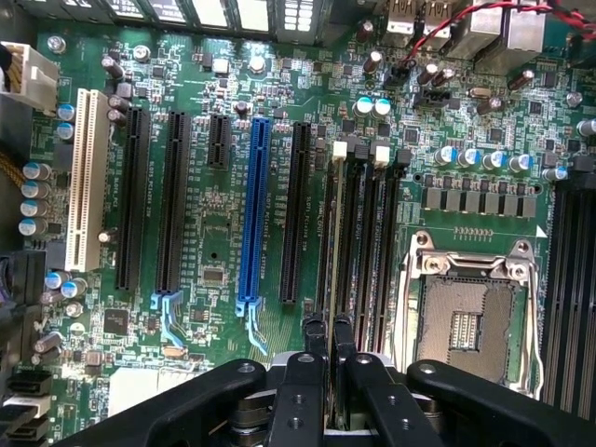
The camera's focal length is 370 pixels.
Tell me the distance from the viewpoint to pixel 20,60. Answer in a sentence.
From the viewpoint of this photo, pixel 20,60 is 158 millimetres away.
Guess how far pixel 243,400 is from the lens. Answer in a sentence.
In this image, the depth of pixel 243,400 is roughly 97 millimetres.
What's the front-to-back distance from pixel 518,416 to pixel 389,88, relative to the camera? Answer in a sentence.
The range offset of pixel 389,88 beyond pixel 518,416 is 112 millimetres.
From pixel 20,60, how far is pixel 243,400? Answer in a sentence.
Measured point to point, pixel 20,60 and pixel 243,400 are 171 millimetres apart.
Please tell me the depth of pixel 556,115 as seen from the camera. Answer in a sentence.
The image puts pixel 556,115 at a depth of 196 millimetres.
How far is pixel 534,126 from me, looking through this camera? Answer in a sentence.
The camera sees pixel 534,126 at a depth of 195 millimetres.
